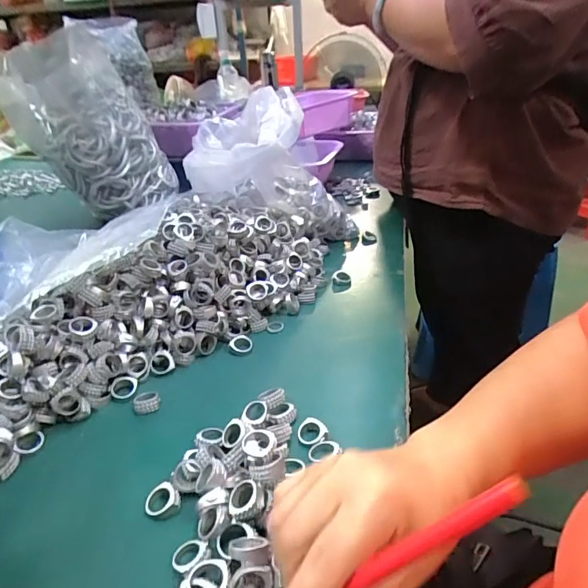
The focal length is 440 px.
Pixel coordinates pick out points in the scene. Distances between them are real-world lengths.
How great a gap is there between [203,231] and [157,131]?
1.704 feet

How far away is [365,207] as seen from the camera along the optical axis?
802 mm

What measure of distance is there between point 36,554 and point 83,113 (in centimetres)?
63.0

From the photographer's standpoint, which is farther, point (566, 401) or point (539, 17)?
point (539, 17)

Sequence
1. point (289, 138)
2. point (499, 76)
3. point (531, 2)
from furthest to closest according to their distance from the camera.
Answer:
1. point (289, 138)
2. point (499, 76)
3. point (531, 2)

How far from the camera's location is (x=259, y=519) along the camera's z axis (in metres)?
0.29

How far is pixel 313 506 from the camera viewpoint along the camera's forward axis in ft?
0.70

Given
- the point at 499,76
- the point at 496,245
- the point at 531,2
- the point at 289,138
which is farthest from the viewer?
the point at 496,245

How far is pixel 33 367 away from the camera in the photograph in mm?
399

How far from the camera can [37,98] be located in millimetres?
714

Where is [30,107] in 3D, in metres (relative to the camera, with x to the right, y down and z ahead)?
(-0.420, -0.296, 0.700)

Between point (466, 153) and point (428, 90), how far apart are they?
0.329 feet

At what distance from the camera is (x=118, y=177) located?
2.480 feet

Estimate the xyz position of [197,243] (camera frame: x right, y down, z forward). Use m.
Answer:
(-0.110, -0.057, 0.499)

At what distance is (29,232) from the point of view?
65.9cm

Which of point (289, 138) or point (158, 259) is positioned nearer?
point (158, 259)

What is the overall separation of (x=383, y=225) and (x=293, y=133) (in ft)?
0.78

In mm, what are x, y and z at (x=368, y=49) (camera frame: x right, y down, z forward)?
(259, -853, 1535)

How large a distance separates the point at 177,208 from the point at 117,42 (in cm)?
113.8

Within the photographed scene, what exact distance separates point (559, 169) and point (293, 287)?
15.97 inches

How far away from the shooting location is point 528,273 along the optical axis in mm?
811

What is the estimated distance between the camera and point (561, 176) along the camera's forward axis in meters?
0.61

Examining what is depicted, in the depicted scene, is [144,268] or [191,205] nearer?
[144,268]
